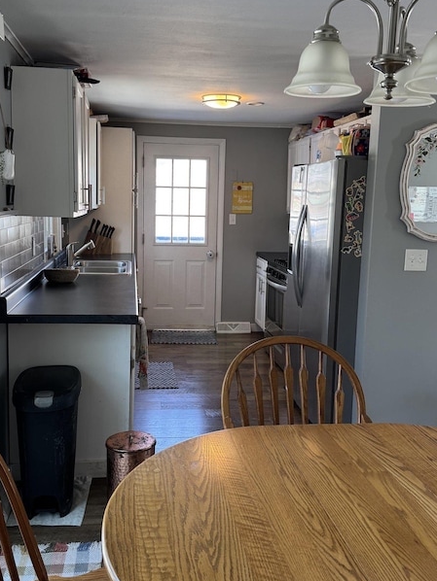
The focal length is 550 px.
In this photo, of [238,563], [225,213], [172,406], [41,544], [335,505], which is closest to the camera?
[238,563]

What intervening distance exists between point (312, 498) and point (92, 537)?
149cm

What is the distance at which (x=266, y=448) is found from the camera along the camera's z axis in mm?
1475

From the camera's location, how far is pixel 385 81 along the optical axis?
132 centimetres

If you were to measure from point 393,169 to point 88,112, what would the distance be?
6.68ft

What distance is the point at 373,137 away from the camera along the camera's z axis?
3141 mm

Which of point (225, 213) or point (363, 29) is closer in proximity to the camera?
point (363, 29)

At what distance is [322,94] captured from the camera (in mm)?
1449

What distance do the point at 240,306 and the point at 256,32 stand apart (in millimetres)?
3737

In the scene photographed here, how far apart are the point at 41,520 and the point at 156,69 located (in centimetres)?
258

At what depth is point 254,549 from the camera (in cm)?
104

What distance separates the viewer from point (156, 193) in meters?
5.81

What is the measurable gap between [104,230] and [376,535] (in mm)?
4605

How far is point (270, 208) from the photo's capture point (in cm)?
594

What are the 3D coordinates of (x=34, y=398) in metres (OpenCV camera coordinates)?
(-0.79, 0.47, 2.37)

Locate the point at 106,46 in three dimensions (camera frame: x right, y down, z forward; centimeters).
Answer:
(-59, -128, 284)

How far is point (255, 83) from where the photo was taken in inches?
146

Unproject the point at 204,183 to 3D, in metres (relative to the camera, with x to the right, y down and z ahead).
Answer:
(-0.15, -1.14, 5.84)

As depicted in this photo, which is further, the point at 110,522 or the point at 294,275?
the point at 294,275

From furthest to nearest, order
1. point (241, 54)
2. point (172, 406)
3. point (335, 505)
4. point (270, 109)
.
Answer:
point (270, 109), point (172, 406), point (241, 54), point (335, 505)

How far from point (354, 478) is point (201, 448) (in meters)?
0.39

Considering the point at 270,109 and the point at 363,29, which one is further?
the point at 270,109

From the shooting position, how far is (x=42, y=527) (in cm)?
243
